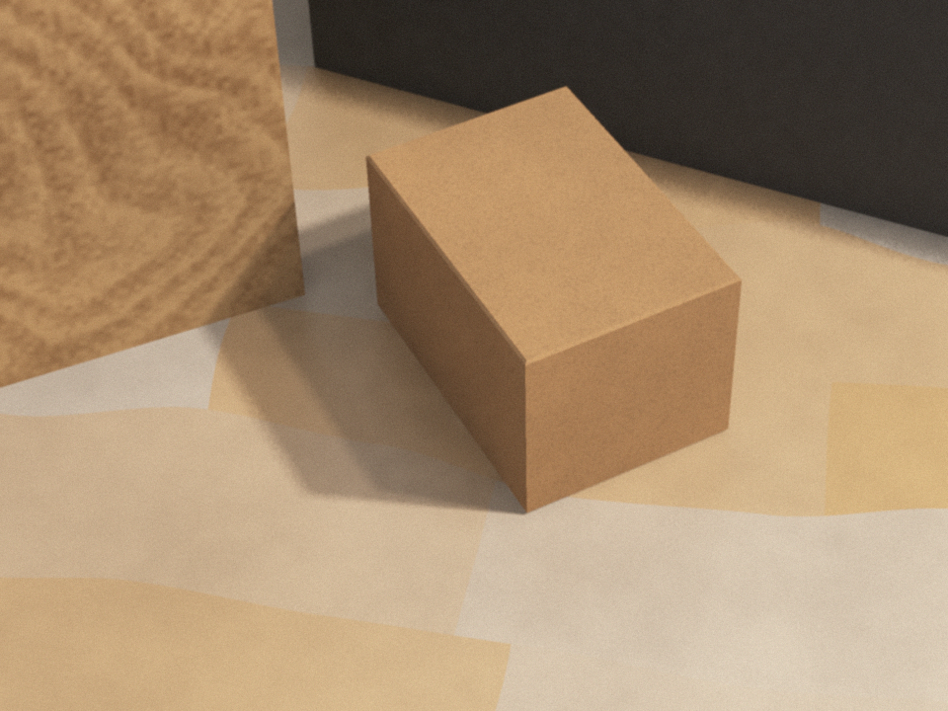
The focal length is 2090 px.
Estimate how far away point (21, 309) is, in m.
0.58
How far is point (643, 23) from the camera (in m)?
0.63
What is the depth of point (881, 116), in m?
0.61
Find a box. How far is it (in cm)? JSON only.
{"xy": [553, 295], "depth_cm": 53.7}
